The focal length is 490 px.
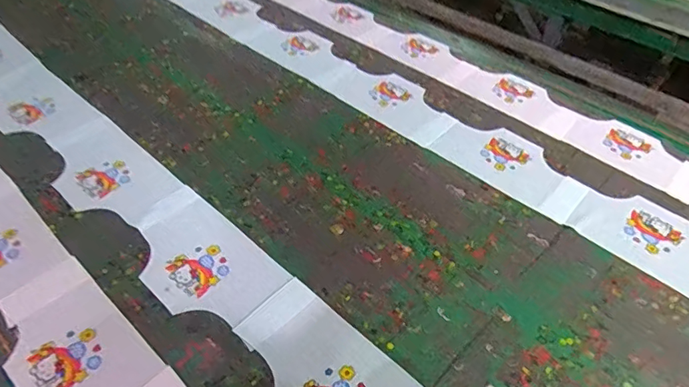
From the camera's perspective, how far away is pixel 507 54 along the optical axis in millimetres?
1136

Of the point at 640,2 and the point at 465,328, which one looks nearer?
the point at 465,328

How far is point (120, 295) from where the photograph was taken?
2.170ft

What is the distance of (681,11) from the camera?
1336 mm

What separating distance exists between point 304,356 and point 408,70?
669 mm

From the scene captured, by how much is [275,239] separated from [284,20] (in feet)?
2.04

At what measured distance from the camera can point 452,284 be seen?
27.28 inches

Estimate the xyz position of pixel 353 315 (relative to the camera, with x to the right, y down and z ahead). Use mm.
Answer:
(12, 165, 656)

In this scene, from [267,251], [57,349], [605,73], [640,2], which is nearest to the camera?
[57,349]

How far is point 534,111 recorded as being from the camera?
3.180ft

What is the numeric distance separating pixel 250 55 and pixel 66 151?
1.402ft

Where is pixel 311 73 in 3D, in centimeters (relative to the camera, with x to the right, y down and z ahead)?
(-7.2, -26.0, 105.9)

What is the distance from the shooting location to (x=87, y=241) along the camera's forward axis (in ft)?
2.38

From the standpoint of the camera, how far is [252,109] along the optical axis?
0.92 metres

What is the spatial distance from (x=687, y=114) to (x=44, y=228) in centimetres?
118.5

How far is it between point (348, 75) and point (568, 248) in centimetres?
56.1

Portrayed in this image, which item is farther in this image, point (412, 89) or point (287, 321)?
point (412, 89)

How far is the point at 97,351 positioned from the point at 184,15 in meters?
0.94

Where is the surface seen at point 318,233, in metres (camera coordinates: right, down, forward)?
(-0.040, 0.061, 0.751)

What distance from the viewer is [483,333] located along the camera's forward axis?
2.102 ft

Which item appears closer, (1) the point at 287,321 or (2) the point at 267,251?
(1) the point at 287,321

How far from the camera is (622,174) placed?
2.817 ft

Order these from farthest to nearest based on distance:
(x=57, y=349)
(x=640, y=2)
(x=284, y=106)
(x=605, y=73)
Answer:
(x=640, y=2)
(x=605, y=73)
(x=284, y=106)
(x=57, y=349)
